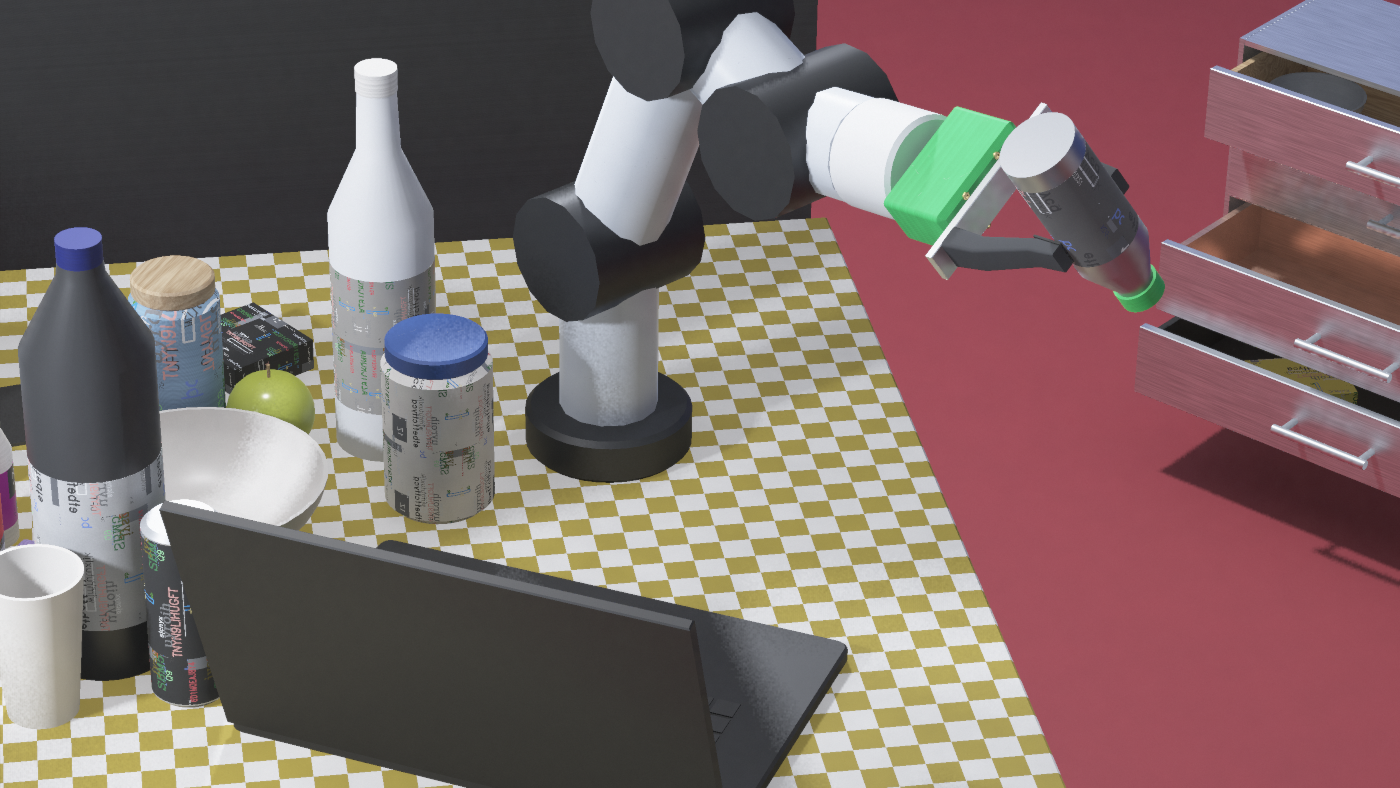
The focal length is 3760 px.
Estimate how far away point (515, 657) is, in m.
2.281
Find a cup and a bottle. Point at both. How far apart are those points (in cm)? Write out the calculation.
Cup: pixel (41, 634), depth ≈ 241.8 cm
Bottle: pixel (1082, 208), depth ≈ 228.4 cm
Difference in the image plane ≈ 70.8 cm
Depth difference = 241.8 − 228.4 = 13.4 cm
Distance = √(difference in the image plane² + depth difference²) = √(70.8² + 13.4²) = 72.1 cm
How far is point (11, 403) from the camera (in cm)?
282.0
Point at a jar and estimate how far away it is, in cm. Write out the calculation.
Pixel: (438, 418)
Edges: (435, 314), (439, 523)
Size in pixels = √((439 − 435)² + (523 − 314)²) = 209 px
True size ≈ 14.9 cm
Distance = focal length × true size / size in pixels = 3760 × 14.9 / 209 = 268.1 cm
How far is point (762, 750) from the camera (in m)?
2.433
